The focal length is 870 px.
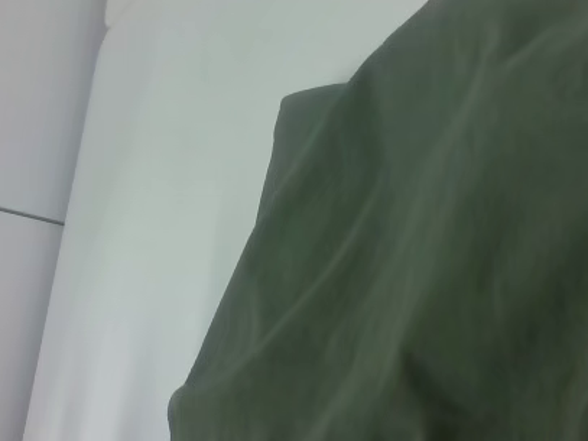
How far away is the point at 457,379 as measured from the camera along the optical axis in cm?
22.6

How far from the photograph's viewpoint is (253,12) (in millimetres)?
528

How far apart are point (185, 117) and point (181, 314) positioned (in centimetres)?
15.1

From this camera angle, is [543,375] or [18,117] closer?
[543,375]

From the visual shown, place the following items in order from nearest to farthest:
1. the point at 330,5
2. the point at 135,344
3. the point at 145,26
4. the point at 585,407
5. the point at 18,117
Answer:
the point at 585,407 < the point at 330,5 < the point at 135,344 < the point at 145,26 < the point at 18,117

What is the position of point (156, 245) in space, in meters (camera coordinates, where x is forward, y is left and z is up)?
(0.596, 0.094, -0.017)

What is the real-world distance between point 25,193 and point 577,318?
0.771m

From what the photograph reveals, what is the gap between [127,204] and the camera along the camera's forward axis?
2.242ft

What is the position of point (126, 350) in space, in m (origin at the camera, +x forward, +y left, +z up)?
(0.603, 0.116, -0.090)

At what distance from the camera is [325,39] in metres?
0.432

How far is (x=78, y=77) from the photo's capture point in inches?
37.14

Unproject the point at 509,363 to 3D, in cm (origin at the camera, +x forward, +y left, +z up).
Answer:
(22.0, -5.4, -3.6)

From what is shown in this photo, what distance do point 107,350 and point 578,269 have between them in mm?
484

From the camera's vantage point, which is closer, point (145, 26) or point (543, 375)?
point (543, 375)

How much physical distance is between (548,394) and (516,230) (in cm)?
4.2

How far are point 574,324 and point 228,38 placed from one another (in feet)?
1.270

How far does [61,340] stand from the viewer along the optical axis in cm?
78.7

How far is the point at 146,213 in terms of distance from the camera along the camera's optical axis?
0.634 m

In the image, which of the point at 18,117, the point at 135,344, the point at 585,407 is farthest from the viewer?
the point at 18,117

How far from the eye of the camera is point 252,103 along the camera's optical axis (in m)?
0.498

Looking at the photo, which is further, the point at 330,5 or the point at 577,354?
the point at 330,5

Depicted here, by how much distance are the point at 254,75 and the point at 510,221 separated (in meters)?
0.296

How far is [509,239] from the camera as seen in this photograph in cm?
22.8
